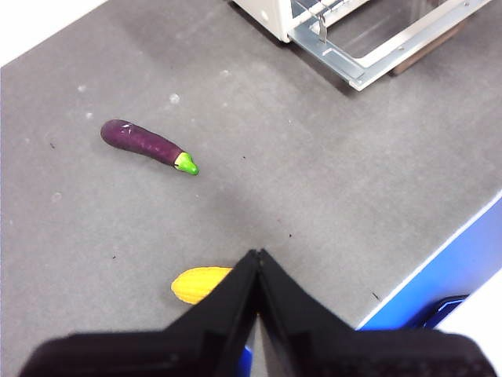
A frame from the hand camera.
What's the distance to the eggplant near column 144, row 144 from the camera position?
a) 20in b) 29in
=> a
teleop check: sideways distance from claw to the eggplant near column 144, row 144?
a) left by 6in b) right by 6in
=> a
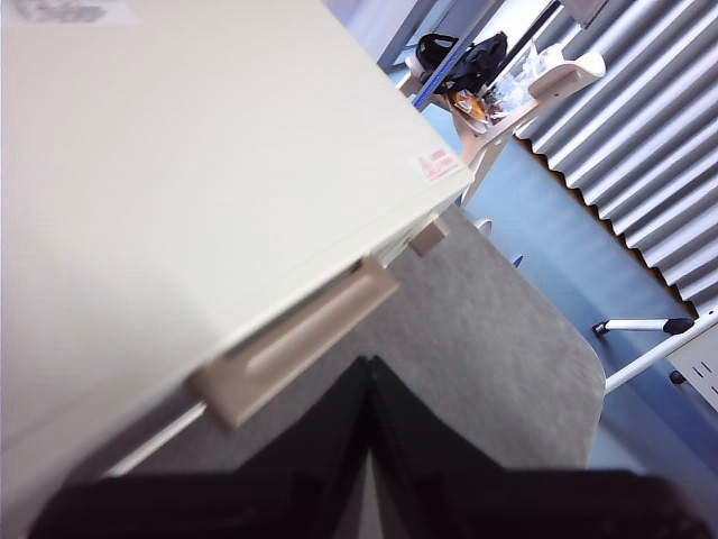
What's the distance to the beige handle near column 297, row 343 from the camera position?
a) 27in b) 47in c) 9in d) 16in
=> c
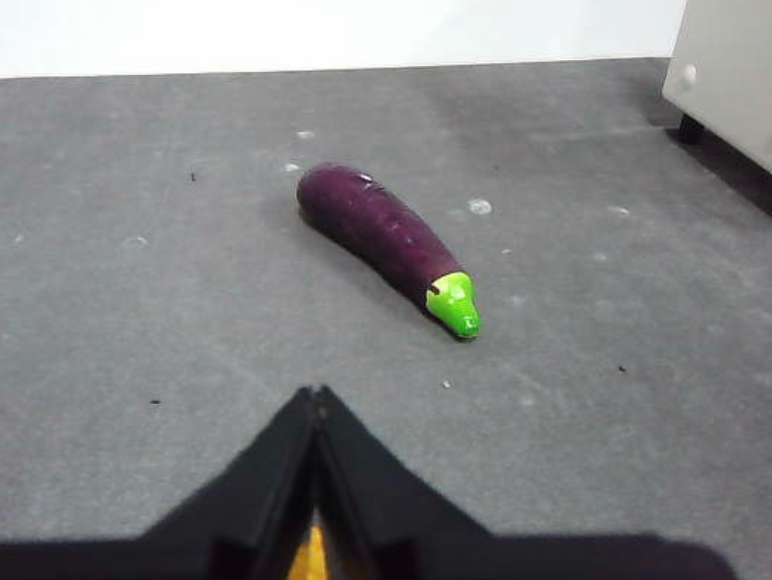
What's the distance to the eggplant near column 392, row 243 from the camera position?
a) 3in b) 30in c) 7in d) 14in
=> d
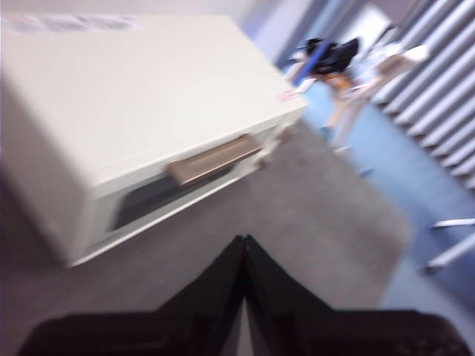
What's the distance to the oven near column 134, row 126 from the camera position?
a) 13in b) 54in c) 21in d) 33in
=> a
